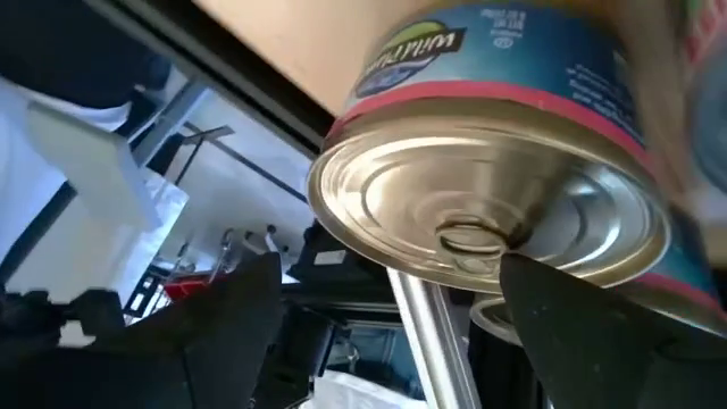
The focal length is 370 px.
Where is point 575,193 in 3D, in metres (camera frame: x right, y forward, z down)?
(0.042, 0.073, -0.002)

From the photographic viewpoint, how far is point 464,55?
0.234 ft

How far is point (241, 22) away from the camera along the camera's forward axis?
0.356 feet

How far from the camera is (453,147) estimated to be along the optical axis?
0.228ft

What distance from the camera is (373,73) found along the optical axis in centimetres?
8.3

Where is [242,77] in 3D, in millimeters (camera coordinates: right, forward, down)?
(-40, 124, -42)

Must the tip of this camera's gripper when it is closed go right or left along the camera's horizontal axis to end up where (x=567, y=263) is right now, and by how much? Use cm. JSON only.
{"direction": "right", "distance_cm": 4.2}

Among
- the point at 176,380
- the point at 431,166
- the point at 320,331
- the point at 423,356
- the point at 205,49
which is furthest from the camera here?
the point at 320,331

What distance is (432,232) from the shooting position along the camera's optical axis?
9.7 cm

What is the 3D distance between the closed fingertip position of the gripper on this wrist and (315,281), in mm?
230

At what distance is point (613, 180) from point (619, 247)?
2.5 cm

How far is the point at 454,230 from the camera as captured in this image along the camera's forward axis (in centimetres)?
8.9

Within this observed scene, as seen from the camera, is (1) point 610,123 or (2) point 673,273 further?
(2) point 673,273

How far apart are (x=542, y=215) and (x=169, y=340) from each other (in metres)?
0.076

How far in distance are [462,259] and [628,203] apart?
0.042 metres

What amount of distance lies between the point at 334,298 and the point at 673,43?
27.6 centimetres

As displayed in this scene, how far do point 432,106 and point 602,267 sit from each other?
6.2 cm

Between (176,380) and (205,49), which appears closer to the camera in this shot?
(176,380)

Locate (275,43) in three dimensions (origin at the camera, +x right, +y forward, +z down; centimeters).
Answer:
(-2.7, 11.3, -4.9)

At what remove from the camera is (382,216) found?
96 mm

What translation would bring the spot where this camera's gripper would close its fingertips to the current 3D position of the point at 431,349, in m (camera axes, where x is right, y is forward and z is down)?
(0.019, 0.052, 0.045)

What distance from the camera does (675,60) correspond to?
86 millimetres

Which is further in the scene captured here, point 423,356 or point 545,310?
point 423,356

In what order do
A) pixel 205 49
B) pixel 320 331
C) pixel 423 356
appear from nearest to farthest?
pixel 205 49 → pixel 423 356 → pixel 320 331

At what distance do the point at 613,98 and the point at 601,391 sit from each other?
0.187 feet

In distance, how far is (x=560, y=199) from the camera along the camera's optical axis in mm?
76

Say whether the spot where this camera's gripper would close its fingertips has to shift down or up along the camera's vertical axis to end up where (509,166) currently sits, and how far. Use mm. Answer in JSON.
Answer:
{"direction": "up", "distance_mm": 26}
